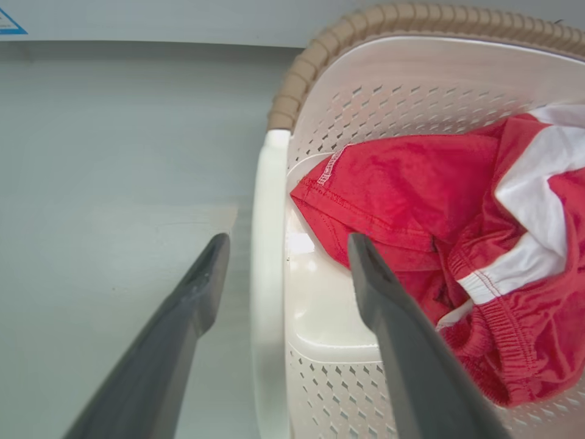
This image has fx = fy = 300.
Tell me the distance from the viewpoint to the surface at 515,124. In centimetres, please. It's 19.5 centimetres away.
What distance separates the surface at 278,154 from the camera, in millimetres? 99 millimetres, roughly.
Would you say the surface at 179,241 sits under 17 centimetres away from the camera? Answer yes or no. No
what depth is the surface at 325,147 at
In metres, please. 0.214 metres, roughly.
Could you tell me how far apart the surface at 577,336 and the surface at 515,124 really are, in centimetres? I get 14.5 centimetres.
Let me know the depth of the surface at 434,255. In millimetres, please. 225 millimetres.
